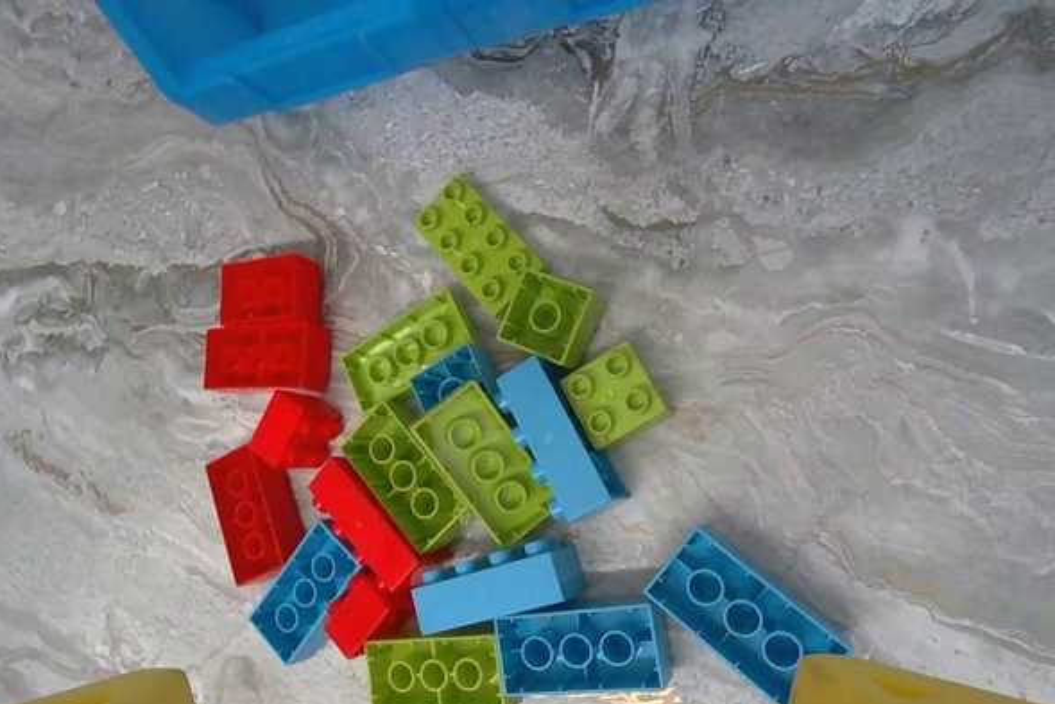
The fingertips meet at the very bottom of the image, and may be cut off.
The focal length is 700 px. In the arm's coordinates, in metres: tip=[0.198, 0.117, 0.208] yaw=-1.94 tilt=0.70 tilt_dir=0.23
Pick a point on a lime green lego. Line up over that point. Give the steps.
Lime green lego: pixel (471, 237)
Spot straight below the gripper: (703, 579)
Gap right in the picture ≈ -0.092 m
Gap up in the picture ≈ 0.148 m
Picture right, in the arm's axes = (cos(yaw), sin(yaw)) = (cos(-1.94), sin(-1.94)) = (-0.361, -0.933)
Picture up, in the arm's axes = (-sin(yaw), cos(yaw)) = (0.933, -0.361)
Move = gap right × picture right + gap up × picture up = -0.092 × (-0.361, -0.933) + 0.148 × (0.933, -0.361) = (0.171, 0.032) m
New position = tip + move = (0.198, 0.117) + (0.171, 0.032) = (0.369, 0.149) m
Length of the move = √(0.171² + 0.032²) = 0.174 m
Lined up before the move (within 0.02 m)? 0.174 ≥ 0.02, so no
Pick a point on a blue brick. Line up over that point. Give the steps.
Blue brick: pixel (746, 618)
Spot straight below the gripper: (703, 579)
Gap right in the picture ≈ 0.013 m
Gap up in the picture ≈ -0.014 m
Picture right, in the arm's axes = (cos(yaw), sin(yaw)) = (cos(-1.94), sin(-1.94)) = (-0.361, -0.933)
Picture up, in the arm's axes = (-sin(yaw), cos(yaw)) = (0.933, -0.361)
Move = gap right × picture right + gap up × picture up = 0.013 × (-0.361, -0.933) + (-0.014) × (0.933, -0.361) = (-0.018, -0.007) m
New position = tip + move = (0.198, 0.117) + (-0.018, -0.007) = (0.180, 0.110) m
Length of the move = √((-0.018)² + (-0.007)²) = 0.019 m
Lined up before the move (within 0.02 m)? 0.019 < 0.02, so yes
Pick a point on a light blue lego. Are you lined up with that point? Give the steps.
Light blue lego: pixel (316, 574)
Spot straight below the gripper: (703, 579)
Gap right in the picture ≈ -0.169 m
Gap up in the picture ≈ 0.000 m
Picture right, in the arm's axes = (cos(yaw), sin(yaw)) = (cos(-1.94), sin(-1.94)) = (-0.361, -0.933)
Picture up, in the arm's axes = (-sin(yaw), cos(yaw)) = (0.933, -0.361)
Move = gap right × picture right + gap up × picture up = -0.169 × (-0.361, -0.933) + 0.000 × (0.933, -0.361) = (0.061, 0.158) m
New position = tip + move = (0.198, 0.117) + (0.061, 0.158) = (0.259, 0.275) m
Length of the move = √(0.061² + 0.158²) = 0.169 m
Lined up (within 0.02 m)? 0.169 ≥ 0.02, so no
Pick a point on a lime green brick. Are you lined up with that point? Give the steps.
Lime green brick: pixel (464, 430)
Spot straight below the gripper: (703, 579)
Gap right in the picture ≈ -0.088 m
Gap up in the picture ≈ 0.058 m
Picture right, in the arm's axes = (cos(yaw), sin(yaw)) = (cos(-1.94), sin(-1.94)) = (-0.361, -0.933)
Picture up, in the arm's axes = (-sin(yaw), cos(yaw)) = (0.933, -0.361)
Move = gap right × picture right + gap up × picture up = -0.088 × (-0.361, -0.933) + 0.058 × (0.933, -0.361) = (0.086, 0.061) m
New position = tip + move = (0.198, 0.117) + (0.086, 0.061) = (0.284, 0.178) m
Length of the move = √(0.086² + 0.061²) = 0.105 m
Lined up (within 0.02 m)? 0.105 ≥ 0.02, so no
